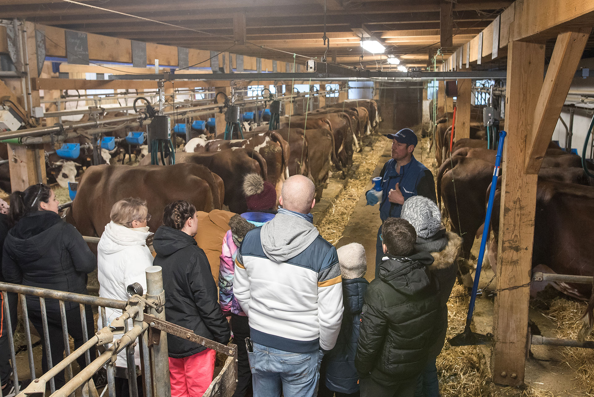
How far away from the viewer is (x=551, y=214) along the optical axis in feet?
15.5

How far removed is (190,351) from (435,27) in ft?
17.3

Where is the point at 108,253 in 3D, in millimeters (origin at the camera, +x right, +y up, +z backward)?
(-1178, -343, -2916)

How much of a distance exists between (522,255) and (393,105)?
63.9 ft

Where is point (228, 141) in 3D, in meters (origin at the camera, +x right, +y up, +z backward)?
(-1.14, 0.95, -7.79)

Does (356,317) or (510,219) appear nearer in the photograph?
(356,317)

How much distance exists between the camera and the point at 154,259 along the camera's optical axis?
9.43ft

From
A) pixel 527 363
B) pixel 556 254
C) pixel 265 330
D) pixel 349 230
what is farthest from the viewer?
pixel 349 230

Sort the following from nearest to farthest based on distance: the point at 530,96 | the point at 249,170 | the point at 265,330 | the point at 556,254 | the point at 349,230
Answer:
the point at 265,330 → the point at 530,96 → the point at 556,254 → the point at 249,170 → the point at 349,230

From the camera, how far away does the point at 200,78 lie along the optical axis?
523 cm

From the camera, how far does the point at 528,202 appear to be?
3.36 meters

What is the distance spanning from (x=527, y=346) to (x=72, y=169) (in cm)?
996

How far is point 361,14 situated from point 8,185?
696 cm

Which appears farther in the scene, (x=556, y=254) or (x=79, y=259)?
(x=556, y=254)

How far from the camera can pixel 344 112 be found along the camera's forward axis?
1358 centimetres

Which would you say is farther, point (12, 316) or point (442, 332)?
point (12, 316)

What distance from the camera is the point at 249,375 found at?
3.21 meters

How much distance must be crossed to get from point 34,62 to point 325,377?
171 inches

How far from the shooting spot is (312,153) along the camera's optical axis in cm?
1010

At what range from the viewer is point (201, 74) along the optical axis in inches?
208

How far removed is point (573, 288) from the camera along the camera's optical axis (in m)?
4.69

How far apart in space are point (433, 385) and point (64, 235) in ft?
8.63

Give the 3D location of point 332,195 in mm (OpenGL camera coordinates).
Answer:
(751, 69, -10000)
